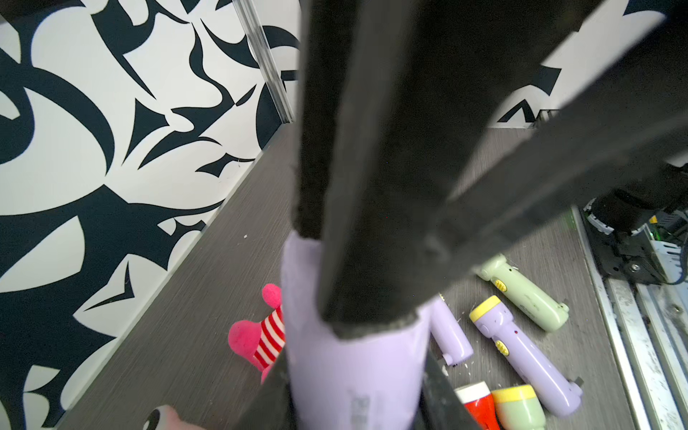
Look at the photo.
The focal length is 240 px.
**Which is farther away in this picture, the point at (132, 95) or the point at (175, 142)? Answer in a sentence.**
Comparing how far the point at (132, 95) and the point at (175, 142) are from the camera, the farther is the point at (175, 142).

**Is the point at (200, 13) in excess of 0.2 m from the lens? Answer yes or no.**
Yes

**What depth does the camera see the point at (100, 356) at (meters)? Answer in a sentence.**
The range from the camera to the point at (100, 356) is 0.398 m.

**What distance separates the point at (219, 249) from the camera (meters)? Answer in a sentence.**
From the lens, the point at (219, 249) is about 0.503 m away.

